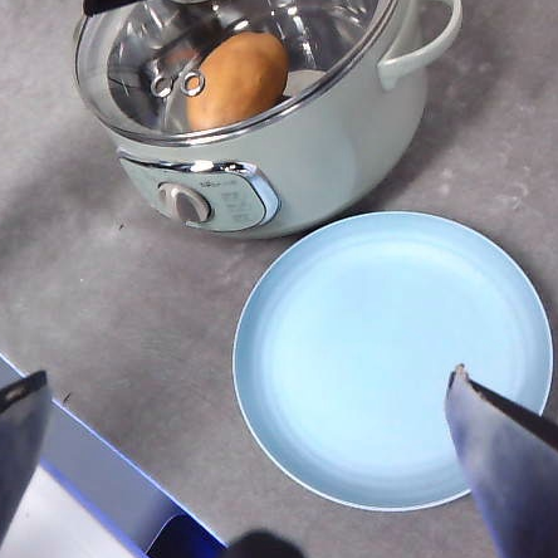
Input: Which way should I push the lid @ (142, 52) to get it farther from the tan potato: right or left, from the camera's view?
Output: left
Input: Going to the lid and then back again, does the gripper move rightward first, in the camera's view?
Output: no
